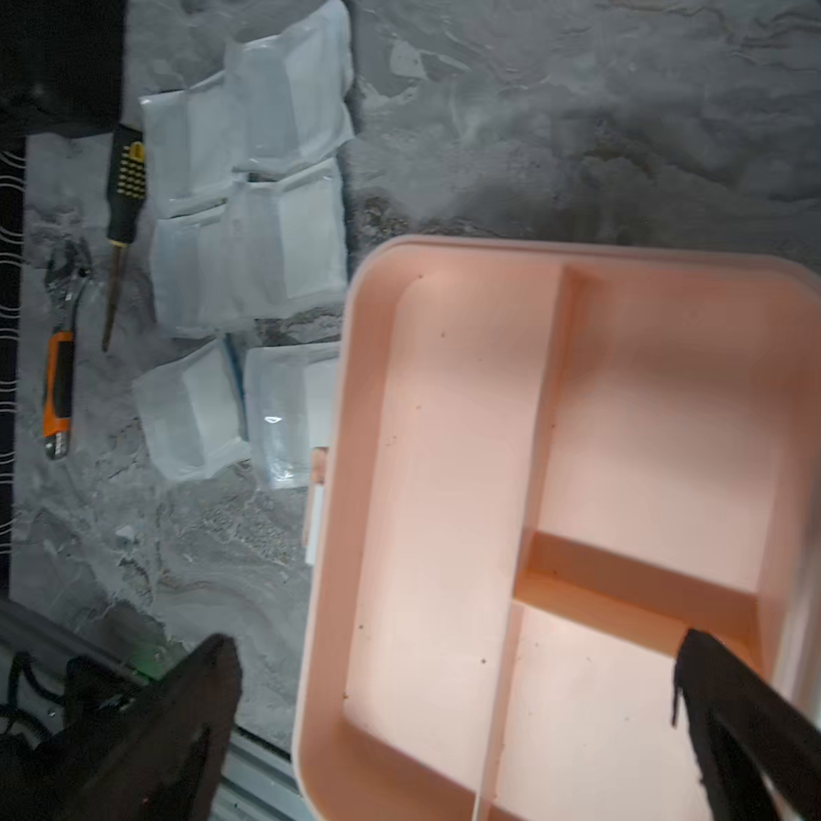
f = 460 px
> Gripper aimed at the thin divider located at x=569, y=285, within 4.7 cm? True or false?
False
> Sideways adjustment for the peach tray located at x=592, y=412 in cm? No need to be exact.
4 cm to the right
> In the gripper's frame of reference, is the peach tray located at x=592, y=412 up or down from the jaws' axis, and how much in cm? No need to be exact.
1 cm up
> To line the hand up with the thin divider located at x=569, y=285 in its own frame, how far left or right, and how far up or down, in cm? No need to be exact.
4 cm to the right / 5 cm up
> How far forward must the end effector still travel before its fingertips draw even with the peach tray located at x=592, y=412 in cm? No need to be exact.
8 cm
